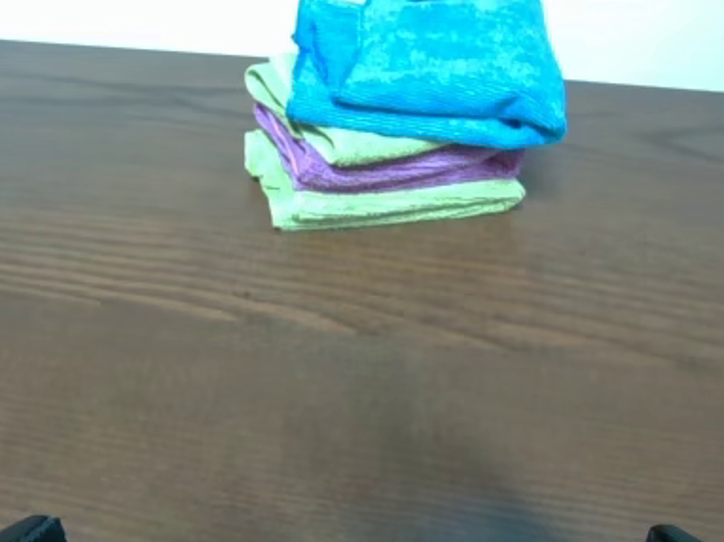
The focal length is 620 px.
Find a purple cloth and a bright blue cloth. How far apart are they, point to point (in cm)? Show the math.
Purple cloth: pixel (453, 163), depth: about 36.0 cm
Bright blue cloth: pixel (433, 67), depth: about 32.7 cm
Offset across the image: about 4.5 cm
Depth offset = 36.0 - 32.7 = 3.3 cm
Total distance = sqrt(offset across the image^2 + depth offset^2) = sqrt(4.5^2 + 3.3^2) = 5.6 cm
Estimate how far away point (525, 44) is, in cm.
34.1
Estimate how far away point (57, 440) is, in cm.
26.6
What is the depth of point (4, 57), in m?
0.564
